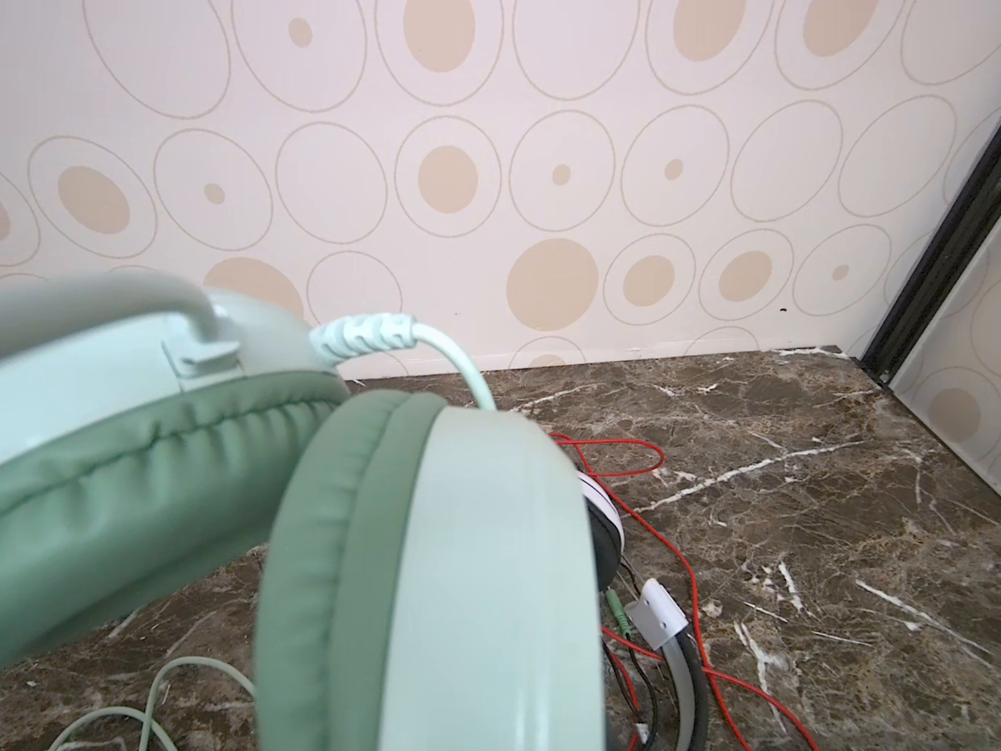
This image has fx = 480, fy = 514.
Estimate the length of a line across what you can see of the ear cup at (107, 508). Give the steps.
Physical span ≈ 3.3 cm
Edges: (71, 434), (152, 598)
Apparent span = √((152 - 71)² + (598 - 434)²) = 183 px
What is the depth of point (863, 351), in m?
0.626
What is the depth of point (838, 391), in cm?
55.1
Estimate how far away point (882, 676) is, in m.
0.337
